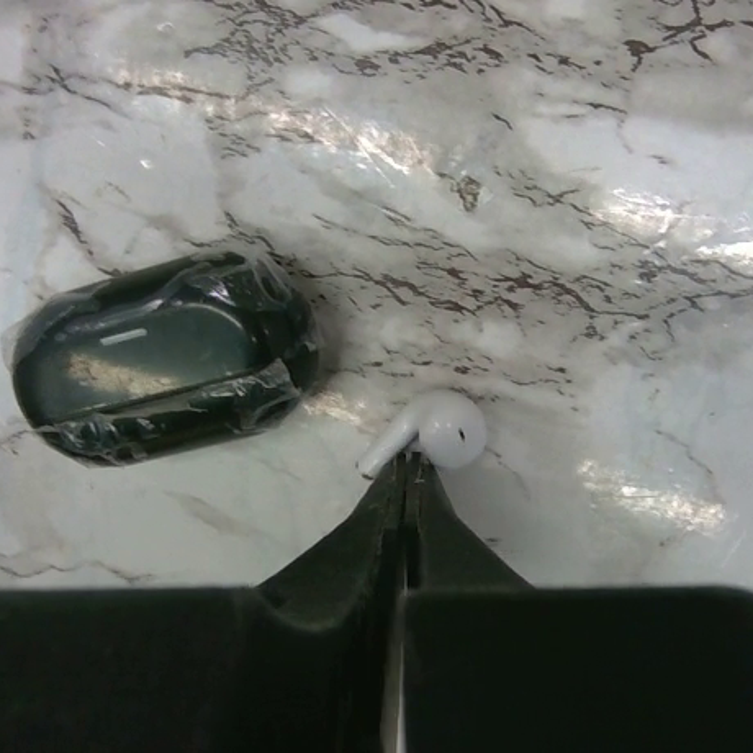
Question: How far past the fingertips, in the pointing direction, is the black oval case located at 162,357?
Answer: 0.006 m

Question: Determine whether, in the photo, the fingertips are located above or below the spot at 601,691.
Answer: above

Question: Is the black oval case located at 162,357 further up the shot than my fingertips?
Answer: yes

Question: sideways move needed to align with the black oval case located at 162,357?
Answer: 0.048 m left

